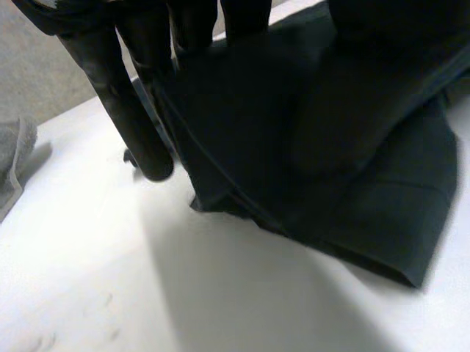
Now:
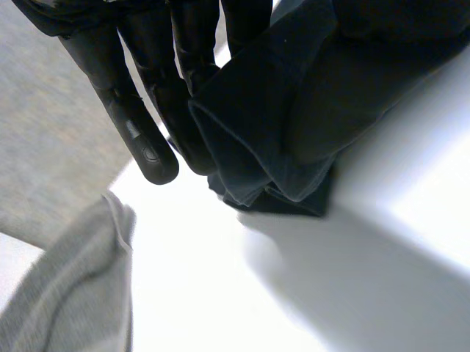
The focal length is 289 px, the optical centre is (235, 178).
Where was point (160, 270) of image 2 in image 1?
[37, 226]
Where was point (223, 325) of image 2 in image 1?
[67, 326]
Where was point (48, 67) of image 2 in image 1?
out of view
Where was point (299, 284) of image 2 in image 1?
[192, 304]
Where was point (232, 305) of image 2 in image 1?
[93, 302]
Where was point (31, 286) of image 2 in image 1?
out of view
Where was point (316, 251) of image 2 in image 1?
[233, 267]
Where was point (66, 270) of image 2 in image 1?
out of view
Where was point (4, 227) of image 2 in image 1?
out of view
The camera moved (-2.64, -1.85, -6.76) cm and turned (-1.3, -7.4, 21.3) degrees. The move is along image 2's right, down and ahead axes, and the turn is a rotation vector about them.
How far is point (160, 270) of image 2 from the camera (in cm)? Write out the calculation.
In image 1: (37, 226)
Lens distortion: small
Corrected for the turn = (37, 226) rotated by (1.3, 7.4, -21.3) degrees = (114, 273)
Shift in x = 114 - 160 = -46 px
Pixels from centre = 114 - 235 = -121 px
Depth = (focal length * move right - pixels from centre * move ahead) / shift = (289 * (-2.64) - (-121) * (-6.76)) / (-46) = (-762.96 - 817.96) / (-46) = -1580.92 / (-46) = 34.4 cm
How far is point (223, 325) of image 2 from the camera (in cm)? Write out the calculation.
In image 1: (67, 326)
Lens distortion: small
Corrected for the turn = (67, 326) rotated by (1.3, 7.4, -21.3) degrees = (173, 352)
Shift in x = 173 - 223 = -50 px
Pixels from centre = 173 - 235 = -62 px
Depth = (focal length * move right - pixels from centre * move ahead) / shift = (289 * (-2.64) - (-62) * (-6.76)) / (-50) = (-762.96 - 419.12) / (-50) = -1182.08 / (-50) = 23.6 cm
